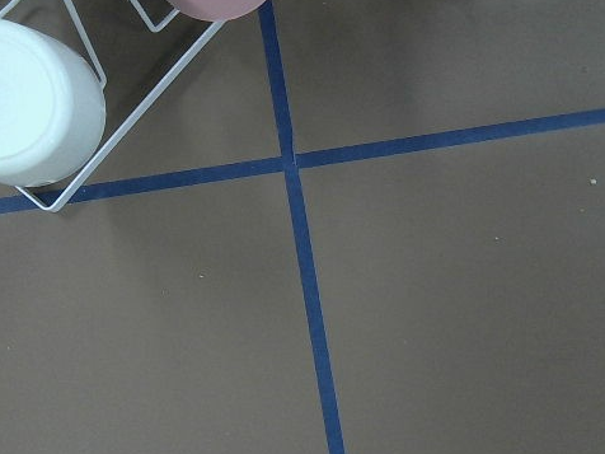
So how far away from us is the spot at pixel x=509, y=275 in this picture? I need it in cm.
I'd say 39.3 cm.
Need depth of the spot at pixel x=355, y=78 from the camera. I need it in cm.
Maybe 38.8 cm.
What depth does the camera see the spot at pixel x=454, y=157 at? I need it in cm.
Roughly 39.2 cm from the viewpoint.
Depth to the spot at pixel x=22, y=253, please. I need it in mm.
About 356 mm.
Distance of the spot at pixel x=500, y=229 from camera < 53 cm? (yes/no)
Yes
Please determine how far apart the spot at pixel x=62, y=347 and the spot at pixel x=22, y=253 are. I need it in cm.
6.4 cm
